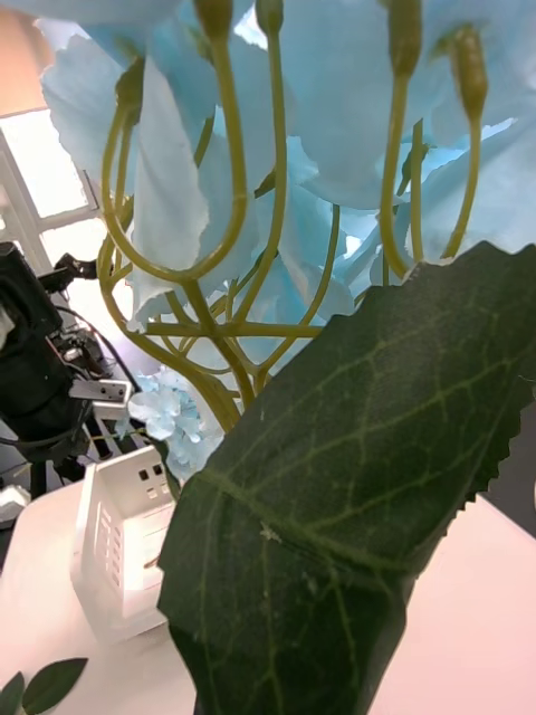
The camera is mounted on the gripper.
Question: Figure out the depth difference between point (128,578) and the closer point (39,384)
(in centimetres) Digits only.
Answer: 18.2

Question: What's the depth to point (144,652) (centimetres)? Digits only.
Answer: 54.0

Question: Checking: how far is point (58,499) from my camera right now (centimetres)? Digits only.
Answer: 88.5

